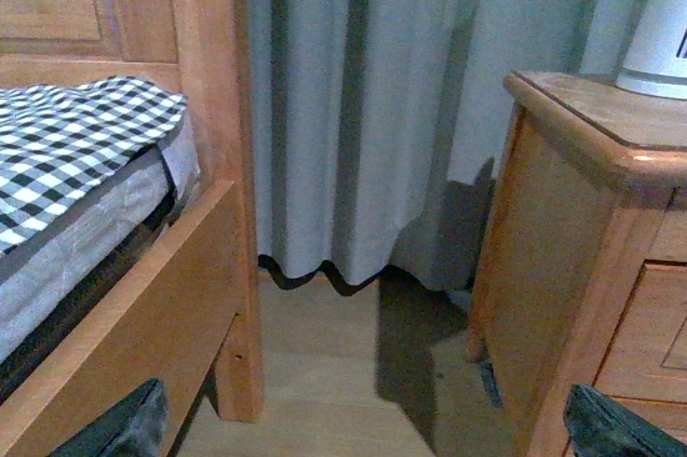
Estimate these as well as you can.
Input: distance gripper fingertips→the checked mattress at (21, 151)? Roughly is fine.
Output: The fingertips are 0.31 meters from the checked mattress at (21, 151).
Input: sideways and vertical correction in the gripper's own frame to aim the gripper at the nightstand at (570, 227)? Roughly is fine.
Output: To center the nightstand at (570, 227) on the tool axis, the gripper moves 0.23 meters to the right and 0.11 meters down.
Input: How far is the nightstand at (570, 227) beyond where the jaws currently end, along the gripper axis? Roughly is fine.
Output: The nightstand at (570, 227) is 0.35 meters ahead.
